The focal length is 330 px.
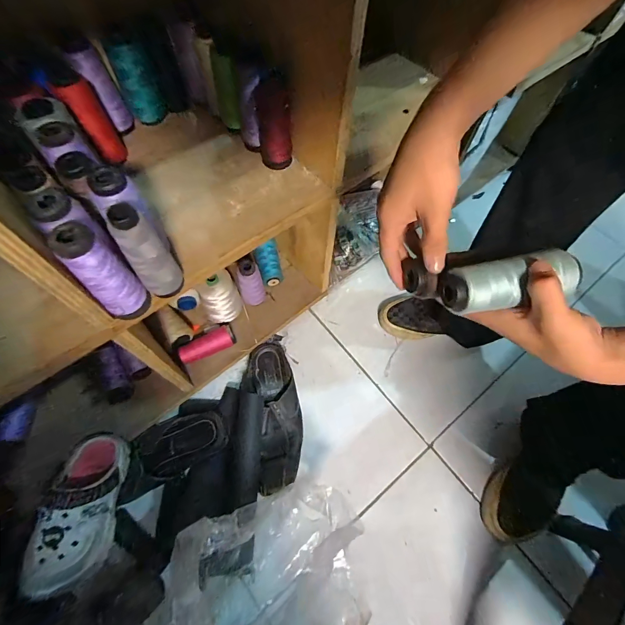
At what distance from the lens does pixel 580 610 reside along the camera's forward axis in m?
0.422

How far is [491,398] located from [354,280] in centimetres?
40.4

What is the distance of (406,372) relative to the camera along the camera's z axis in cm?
73.2

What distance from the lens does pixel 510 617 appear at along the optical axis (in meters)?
0.510

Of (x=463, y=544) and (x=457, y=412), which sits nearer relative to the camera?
(x=463, y=544)

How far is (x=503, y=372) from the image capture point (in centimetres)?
73.6

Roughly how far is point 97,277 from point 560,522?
0.817 metres

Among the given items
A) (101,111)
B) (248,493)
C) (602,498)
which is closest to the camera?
(101,111)

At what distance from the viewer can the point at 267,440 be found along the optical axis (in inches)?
24.24

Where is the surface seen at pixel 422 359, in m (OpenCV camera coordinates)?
(0.255, 0.108, 0.758)

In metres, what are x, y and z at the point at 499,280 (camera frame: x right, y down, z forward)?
(0.157, -0.027, 0.275)

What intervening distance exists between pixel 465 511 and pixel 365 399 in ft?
0.863

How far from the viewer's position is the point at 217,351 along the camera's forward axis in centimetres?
65.9

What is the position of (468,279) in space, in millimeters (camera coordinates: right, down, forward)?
(133, -28, 280)

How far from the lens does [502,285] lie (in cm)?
27.4

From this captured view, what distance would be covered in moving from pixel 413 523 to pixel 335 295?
48.8cm

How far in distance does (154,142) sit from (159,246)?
0.268 meters

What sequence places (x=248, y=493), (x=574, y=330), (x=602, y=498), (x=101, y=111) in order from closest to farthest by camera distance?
(x=574, y=330) → (x=101, y=111) → (x=248, y=493) → (x=602, y=498)

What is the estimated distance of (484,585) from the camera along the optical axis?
0.570m

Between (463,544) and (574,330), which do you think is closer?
(574,330)

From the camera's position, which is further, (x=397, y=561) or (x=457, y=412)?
(x=457, y=412)

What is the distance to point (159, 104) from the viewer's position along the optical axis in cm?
49.7

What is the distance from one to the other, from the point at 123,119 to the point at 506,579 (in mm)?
963
